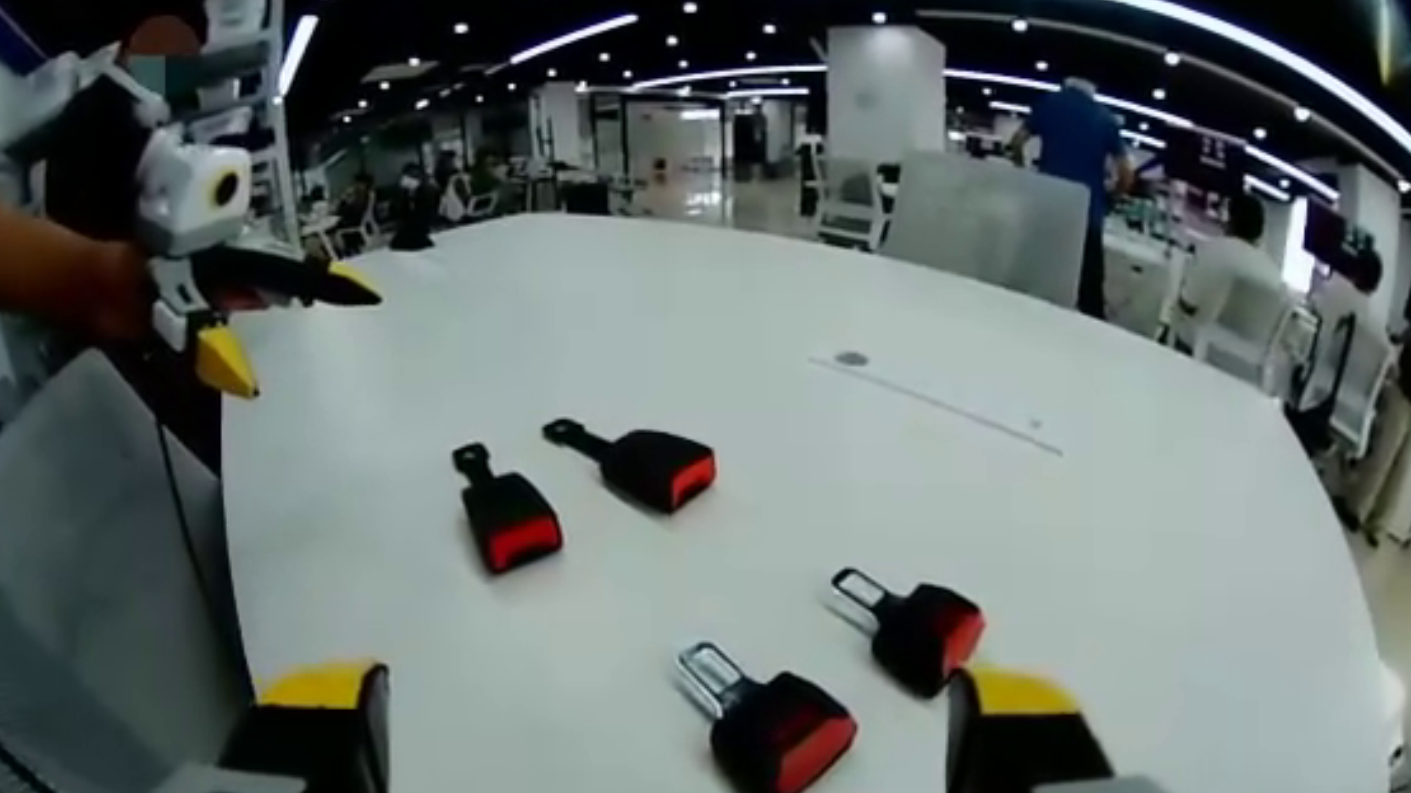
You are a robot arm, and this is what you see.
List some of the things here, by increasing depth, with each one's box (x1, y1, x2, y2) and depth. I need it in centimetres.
- black seat belt buckle: [831, 567, 984, 699]; 21.2 cm
- black seat belt buckle: [453, 442, 564, 574]; 29.6 cm
- black seat belt buckle: [542, 417, 717, 513]; 33.4 cm
- white mesh chair: [880, 152, 1088, 308]; 88.4 cm
- white mesh chair: [816, 158, 887, 249]; 307.1 cm
- white mesh chair: [333, 191, 379, 257]; 430.3 cm
- white mesh chair: [437, 173, 470, 224]; 543.4 cm

